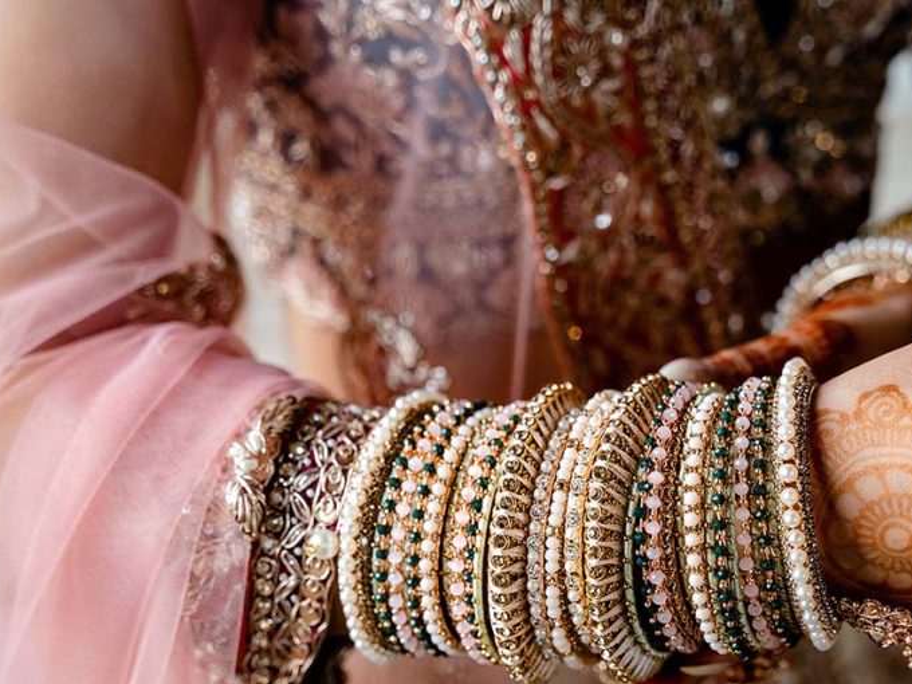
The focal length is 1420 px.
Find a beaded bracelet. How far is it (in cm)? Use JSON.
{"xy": [609, 531], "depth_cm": 32.2}
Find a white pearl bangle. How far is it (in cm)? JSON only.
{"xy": [798, 504], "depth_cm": 30.9}
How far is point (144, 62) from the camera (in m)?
0.369
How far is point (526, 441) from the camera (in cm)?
33.7
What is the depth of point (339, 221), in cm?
46.5
